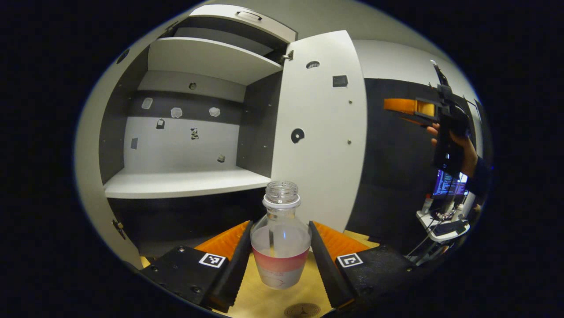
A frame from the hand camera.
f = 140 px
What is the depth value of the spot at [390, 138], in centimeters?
83.3 cm.

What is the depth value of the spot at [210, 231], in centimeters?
33.3 cm.

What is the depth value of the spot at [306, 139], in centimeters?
31.6 cm.

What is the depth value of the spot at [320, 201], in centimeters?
28.8 cm.

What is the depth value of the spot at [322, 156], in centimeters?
29.0 cm.

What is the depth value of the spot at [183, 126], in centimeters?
41.3 cm.

